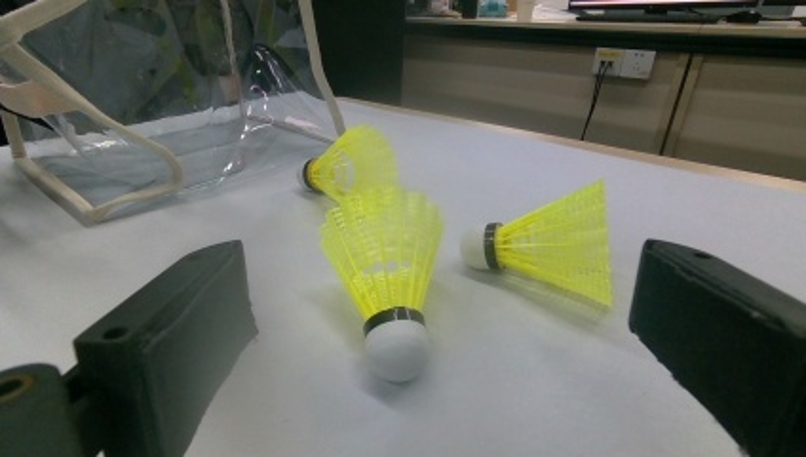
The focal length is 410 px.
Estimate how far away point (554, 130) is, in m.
1.44
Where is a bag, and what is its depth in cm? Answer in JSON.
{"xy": [147, 145], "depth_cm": 28.8}
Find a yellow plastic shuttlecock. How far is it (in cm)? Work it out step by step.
Location: (381, 229)
Edges: (366, 355), (387, 187)
Size in the image = √((387 - 366)² + (355 - 187)²) = 169 px
Physical size ≈ 7.7 cm
Distance from the camera = focal length × physical size / size in the image = 410 × 7.7 / 169 = 18.7 cm
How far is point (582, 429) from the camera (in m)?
0.15
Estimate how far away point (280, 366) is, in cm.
17.9
